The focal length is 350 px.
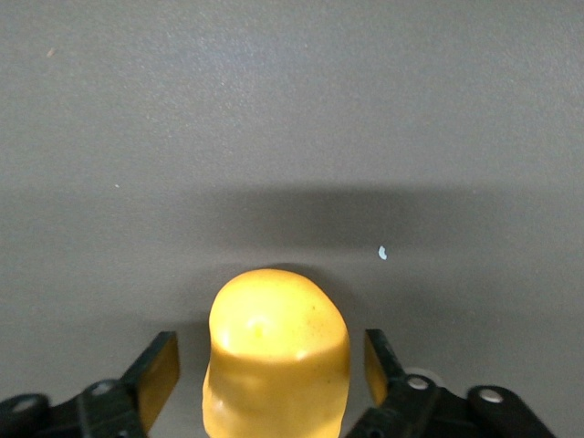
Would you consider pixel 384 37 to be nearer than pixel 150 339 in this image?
Yes

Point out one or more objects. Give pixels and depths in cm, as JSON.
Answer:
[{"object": "potato", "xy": [278, 360], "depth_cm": 13.0}]

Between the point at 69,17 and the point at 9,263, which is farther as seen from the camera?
the point at 9,263

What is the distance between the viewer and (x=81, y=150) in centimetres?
16.0

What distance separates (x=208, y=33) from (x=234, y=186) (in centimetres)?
6.6

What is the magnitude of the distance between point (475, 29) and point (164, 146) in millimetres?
146

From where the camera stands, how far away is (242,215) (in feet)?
0.548

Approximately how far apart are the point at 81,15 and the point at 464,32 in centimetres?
16.4

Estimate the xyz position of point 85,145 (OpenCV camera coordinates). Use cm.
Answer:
(-9.5, -3.5, 15.9)

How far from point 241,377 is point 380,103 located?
0.128 meters

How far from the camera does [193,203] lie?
0.543 ft

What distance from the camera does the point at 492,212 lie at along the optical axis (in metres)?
0.168

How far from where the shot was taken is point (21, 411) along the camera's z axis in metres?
0.096

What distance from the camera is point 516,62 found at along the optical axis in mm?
154

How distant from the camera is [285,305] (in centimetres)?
13.6

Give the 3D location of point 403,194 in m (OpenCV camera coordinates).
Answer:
(0.051, -0.013, 0.166)

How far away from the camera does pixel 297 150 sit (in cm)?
16.1

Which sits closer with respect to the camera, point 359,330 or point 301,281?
point 301,281
